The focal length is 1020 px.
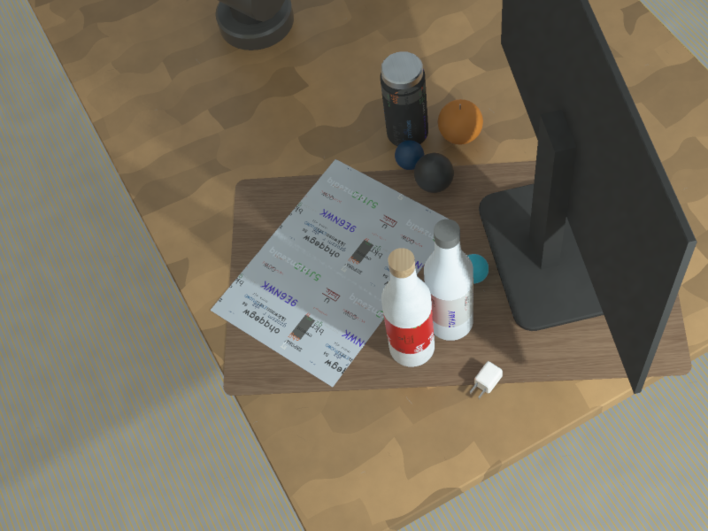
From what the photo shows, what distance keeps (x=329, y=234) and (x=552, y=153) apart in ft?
1.315

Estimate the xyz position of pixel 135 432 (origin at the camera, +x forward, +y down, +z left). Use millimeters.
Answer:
(2295, 376, 492)

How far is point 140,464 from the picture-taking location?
2256 millimetres

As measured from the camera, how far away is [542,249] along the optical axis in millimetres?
1327

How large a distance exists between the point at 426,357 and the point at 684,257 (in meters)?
0.500

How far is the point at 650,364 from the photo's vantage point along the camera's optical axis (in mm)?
1078

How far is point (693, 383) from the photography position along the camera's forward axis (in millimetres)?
2218

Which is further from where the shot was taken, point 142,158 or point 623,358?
point 142,158

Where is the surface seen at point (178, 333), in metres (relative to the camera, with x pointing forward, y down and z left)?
(2.408, 0.160, 0.416)

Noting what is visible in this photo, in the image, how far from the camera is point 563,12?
1.071 m

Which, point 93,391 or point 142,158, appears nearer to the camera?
point 142,158

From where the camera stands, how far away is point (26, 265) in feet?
8.355

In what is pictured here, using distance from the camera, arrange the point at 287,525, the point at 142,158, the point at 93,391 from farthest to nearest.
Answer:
the point at 93,391, the point at 287,525, the point at 142,158

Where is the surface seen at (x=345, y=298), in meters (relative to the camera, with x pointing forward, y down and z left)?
(1.391, 0.045, 0.011)

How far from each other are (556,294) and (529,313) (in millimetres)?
46

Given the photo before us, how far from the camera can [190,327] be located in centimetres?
241.2

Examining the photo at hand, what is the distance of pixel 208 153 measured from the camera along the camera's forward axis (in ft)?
5.049

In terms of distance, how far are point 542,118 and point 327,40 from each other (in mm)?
563

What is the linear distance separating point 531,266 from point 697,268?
221mm

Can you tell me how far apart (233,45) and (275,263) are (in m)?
0.412

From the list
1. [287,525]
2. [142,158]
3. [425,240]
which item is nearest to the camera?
[425,240]

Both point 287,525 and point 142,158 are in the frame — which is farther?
point 287,525

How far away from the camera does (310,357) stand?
4.441 ft
